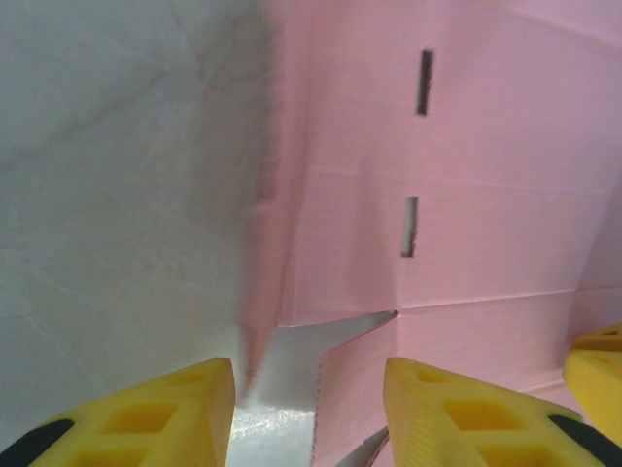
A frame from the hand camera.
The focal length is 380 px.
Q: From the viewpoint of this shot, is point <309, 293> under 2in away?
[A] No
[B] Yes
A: A
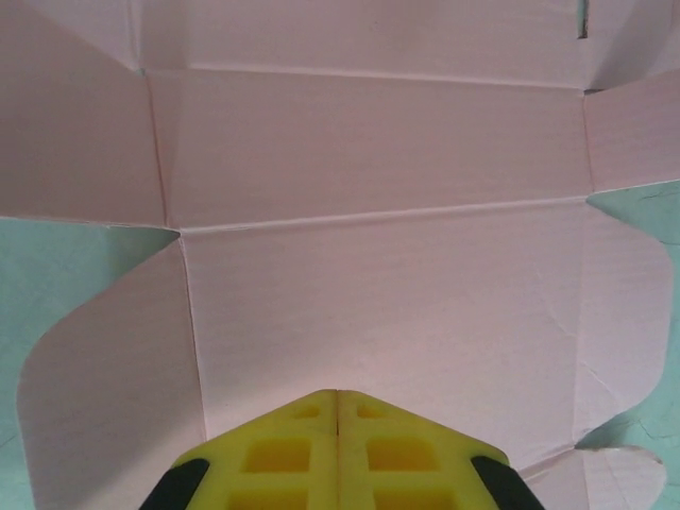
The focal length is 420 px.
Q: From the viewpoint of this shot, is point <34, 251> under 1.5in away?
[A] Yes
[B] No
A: B
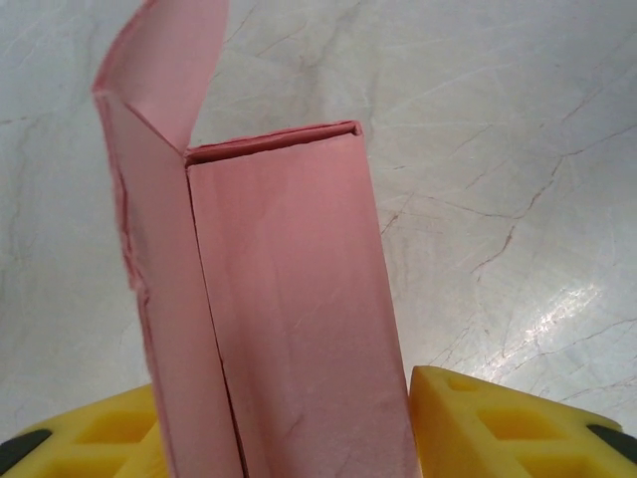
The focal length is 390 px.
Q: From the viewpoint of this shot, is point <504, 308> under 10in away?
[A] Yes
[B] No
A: A
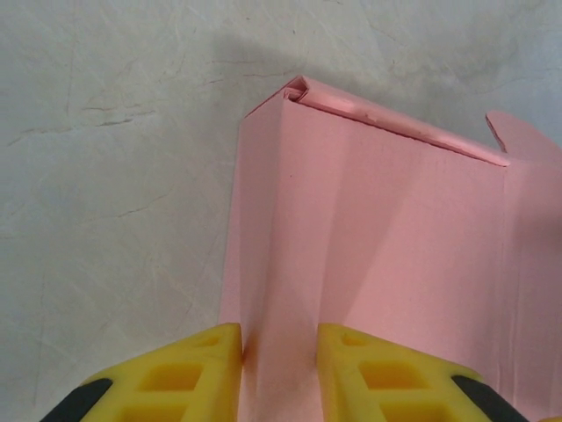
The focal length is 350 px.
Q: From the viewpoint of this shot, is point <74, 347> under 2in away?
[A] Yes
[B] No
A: B
